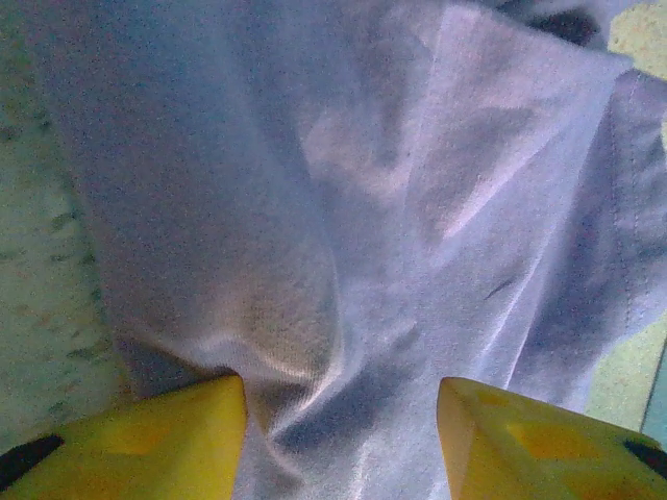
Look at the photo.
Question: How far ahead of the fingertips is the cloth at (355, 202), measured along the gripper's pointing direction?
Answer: 3.1 cm

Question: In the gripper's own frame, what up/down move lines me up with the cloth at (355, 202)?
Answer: 3.6 cm up

